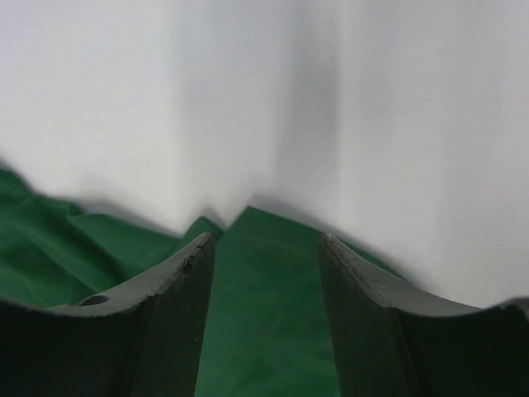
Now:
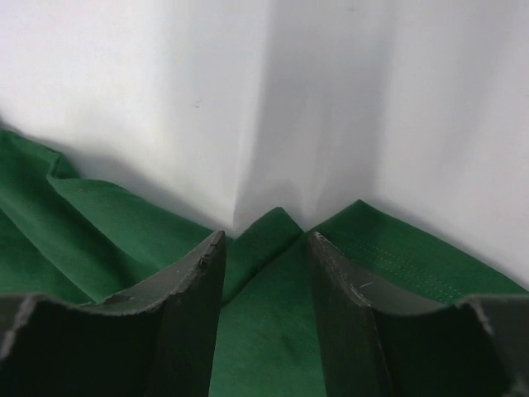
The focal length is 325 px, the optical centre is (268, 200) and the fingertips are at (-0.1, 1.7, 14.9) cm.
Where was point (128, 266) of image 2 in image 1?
[122, 269]
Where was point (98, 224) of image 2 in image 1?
[99, 240]
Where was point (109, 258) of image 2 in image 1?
[106, 265]
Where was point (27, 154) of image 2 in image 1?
[52, 208]
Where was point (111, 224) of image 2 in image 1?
[108, 240]
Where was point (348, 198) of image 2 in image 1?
[244, 202]
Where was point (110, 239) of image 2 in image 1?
[108, 250]
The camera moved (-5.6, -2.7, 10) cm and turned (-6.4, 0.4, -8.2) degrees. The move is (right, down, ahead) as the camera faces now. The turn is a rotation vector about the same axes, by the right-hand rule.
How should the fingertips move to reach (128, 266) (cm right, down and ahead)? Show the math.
Same point in image 1: (122, 269)
Lens distortion: small
With the camera's turn undone = (122, 269) rotated by (6.4, -0.4, 8.2) degrees = (116, 211)
Disparity in y = 211 - 266 = -55 px
Pixels from centre = 211 - 200 = 11 px
Depth = (focal length * move down - pixels from centre * move ahead) / disparity = (325 * (-2.7) - 11 * 10) / (-55) = (-877.5 - 110) / (-55) = -987.5 / (-55) = 18.0 cm
Right of the camera = (x - centre x) * depth / focal length = (128 - 268) * 18.0 / 325 = -7.8 cm
Down from the camera = (y - centre y) * depth / focal length = (266 - 200) * 18.0 / 325 = 3.7 cm
Offset = (right, down, depth) - fingertips = (-7.8, 3.7, 18.0) - (-0.1, 1.7, 14.9) = (-7.7, 2.0, 3.1) cm
Between the fingers? no
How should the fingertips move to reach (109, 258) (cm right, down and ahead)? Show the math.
Same point in image 1: (106, 265)
Lens distortion: small
With the camera's turn undone = (106, 265) rotated by (6.4, -0.4, 8.2) degrees = (100, 205)
Disparity in y = 205 - 258 = -53 px
Pixels from centre = 205 - 200 = 5 px
Depth = (focal length * move down - pixels from centre * move ahead) / disparity = (325 * (-2.7) - 5 * 10) / (-53) = (-877.5 - 50) / (-53) = -927.5 / (-53) = 17.5 cm
Right of the camera = (x - centre x) * depth / focal length = (109 - 268) * 17.5 / 325 = -8.6 cm
Down from the camera = (y - centre y) * depth / focal length = (258 - 200) * 17.5 / 325 = 3.1 cm
Offset = (right, down, depth) - fingertips = (-8.6, 3.1, 17.5) - (-0.1, 1.7, 14.9) = (-8.5, 1.4, 2.6) cm
Between the fingers? no
